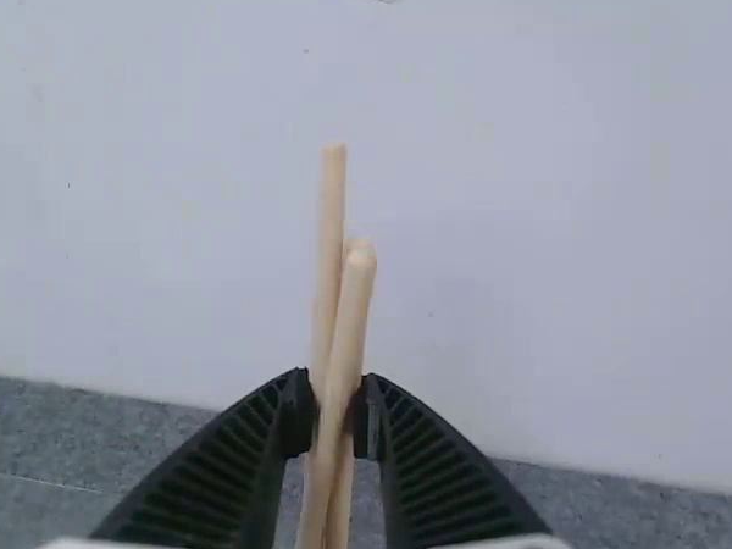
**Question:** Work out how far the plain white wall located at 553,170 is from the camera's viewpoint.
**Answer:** 0.363 m

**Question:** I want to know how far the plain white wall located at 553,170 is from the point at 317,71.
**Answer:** 0.164 m

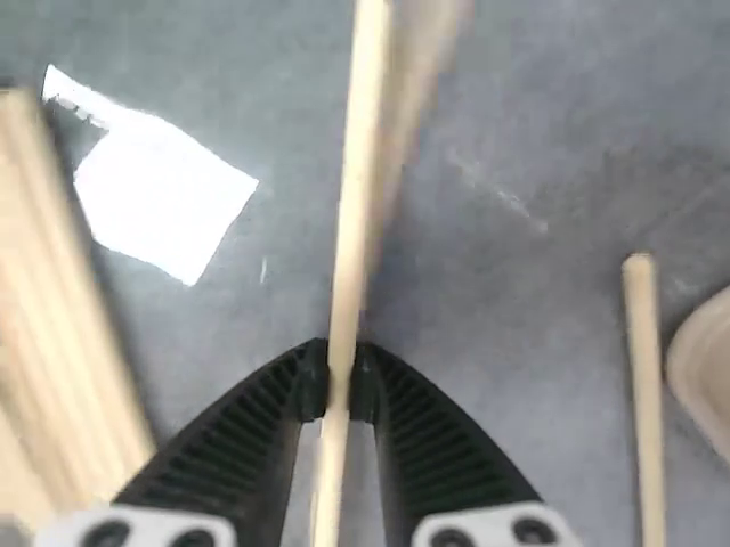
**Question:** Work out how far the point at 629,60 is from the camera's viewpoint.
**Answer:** 0.102 m

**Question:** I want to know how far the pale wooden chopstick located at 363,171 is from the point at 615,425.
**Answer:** 0.095 m

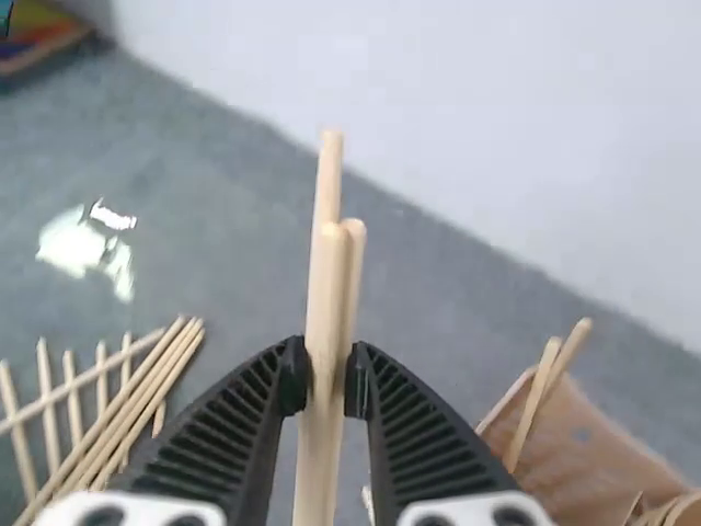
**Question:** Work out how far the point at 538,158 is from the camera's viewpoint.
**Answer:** 0.420 m

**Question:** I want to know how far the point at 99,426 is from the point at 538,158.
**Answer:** 0.392 m

